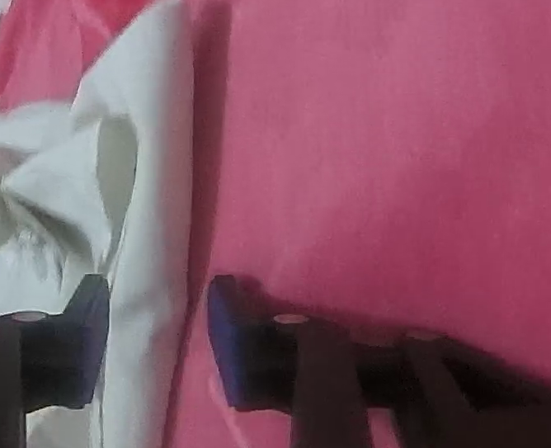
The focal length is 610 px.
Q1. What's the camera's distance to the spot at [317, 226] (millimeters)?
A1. ~154 mm

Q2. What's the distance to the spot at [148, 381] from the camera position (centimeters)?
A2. ~18.0 cm

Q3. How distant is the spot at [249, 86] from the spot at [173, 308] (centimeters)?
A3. ~6.9 cm

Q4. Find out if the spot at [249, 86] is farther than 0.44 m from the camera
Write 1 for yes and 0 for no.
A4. 0

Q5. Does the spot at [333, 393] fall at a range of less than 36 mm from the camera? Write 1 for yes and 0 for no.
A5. 0

